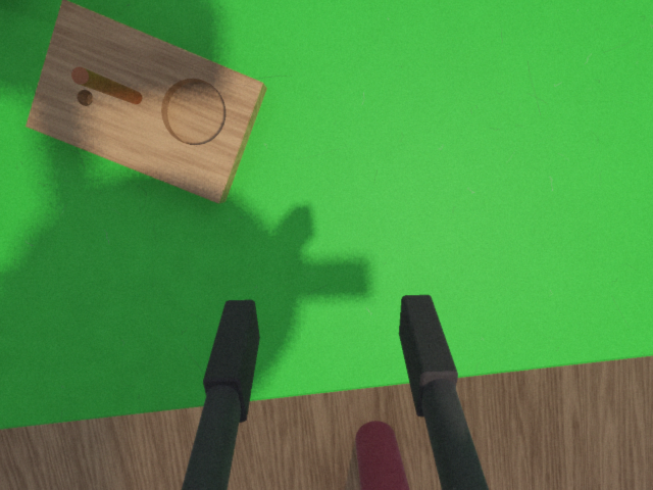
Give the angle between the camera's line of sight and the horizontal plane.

Approximately 81 deg.

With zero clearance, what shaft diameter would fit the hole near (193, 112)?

Approximately 3 cm.

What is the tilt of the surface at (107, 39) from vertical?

Approximately 90 deg.

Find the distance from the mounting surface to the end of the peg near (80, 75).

Approximately 5 cm.

